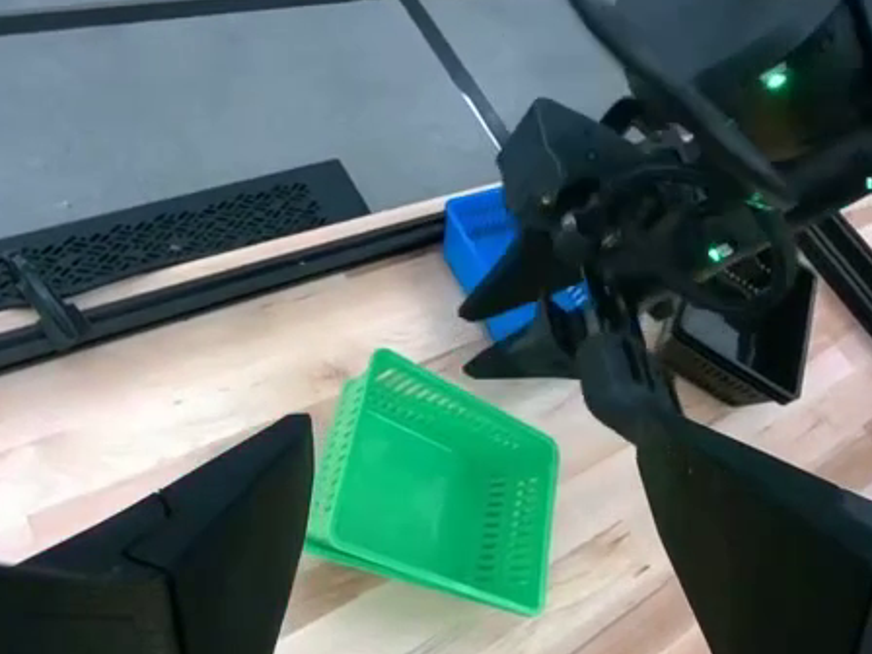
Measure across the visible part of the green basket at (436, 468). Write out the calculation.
Physical size ~ 12.0 cm
Opposite edges: (417, 583), (470, 393)
Size in the image = sqrt((470 - 417)**2 + (583 - 393)**2) = 197 px
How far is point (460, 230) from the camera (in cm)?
50.1
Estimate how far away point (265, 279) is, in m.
0.480
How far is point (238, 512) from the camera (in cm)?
7.3
